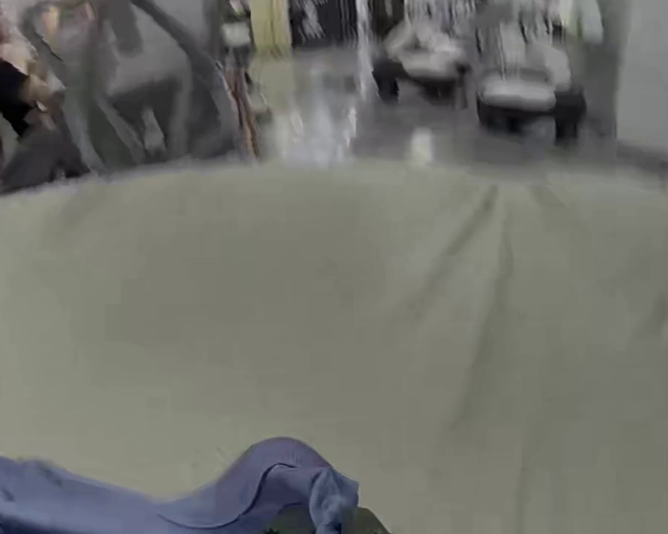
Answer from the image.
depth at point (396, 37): 318.1 centimeters
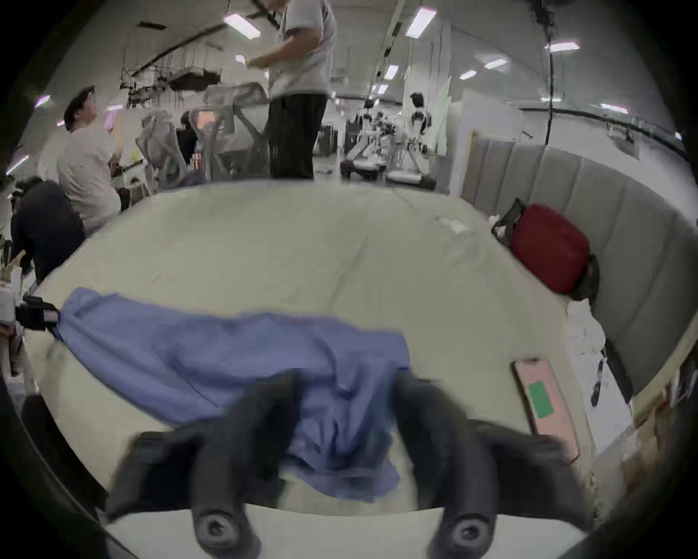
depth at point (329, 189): 77.2 centimeters
